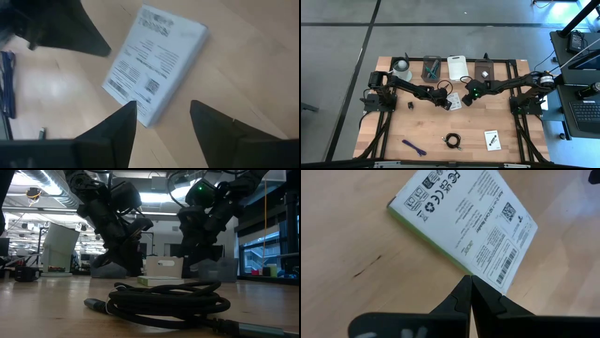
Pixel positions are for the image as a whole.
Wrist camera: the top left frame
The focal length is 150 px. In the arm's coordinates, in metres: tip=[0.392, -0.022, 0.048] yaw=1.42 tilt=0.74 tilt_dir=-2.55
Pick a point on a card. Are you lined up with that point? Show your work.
Card: pixel (154, 65)
Going straight down, the gripper lands at: (187, 109)
Offset right in the picture ≈ -0.027 m
Offset up in the picture ≈ 0.045 m
Picture right, in the arm's axes = (cos(yaw), sin(yaw)) = (cos(1.42), sin(1.42)) = (0.150, 0.989)
Picture up, in the arm's axes = (-sin(yaw), cos(yaw)) = (-0.989, 0.150)
Move = offset right × picture right + offset up × picture up = -0.027 × (0.150, 0.989) + 0.045 × (-0.989, 0.150) = (-0.049, -0.020) m
Target = tip + move = (0.392, -0.022) + (-0.049, -0.020) = (0.343, -0.042) m
Distance to move = √((-0.049)² + (-0.020)²) = 0.053 m
Lined up (within 0.02 m)? 0.053 ≥ 0.02, so no
